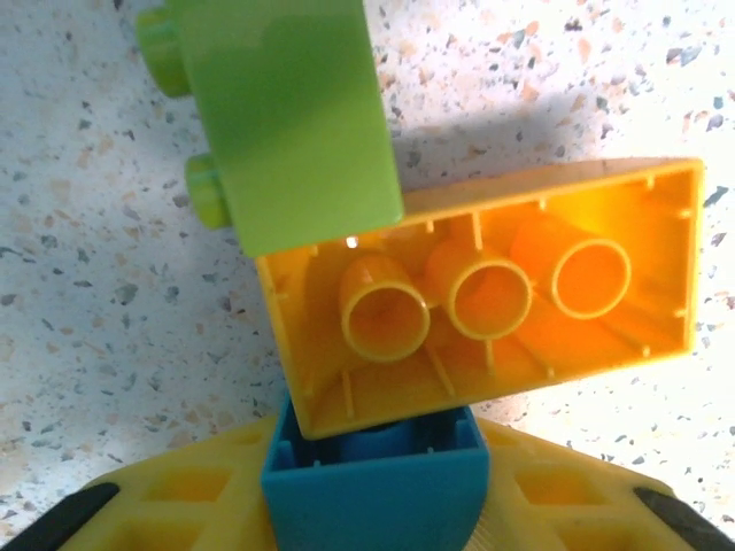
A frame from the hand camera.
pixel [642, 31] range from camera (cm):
8
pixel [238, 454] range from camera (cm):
7
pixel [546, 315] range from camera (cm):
8
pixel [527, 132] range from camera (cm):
8
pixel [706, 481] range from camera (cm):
11
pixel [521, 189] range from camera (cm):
7
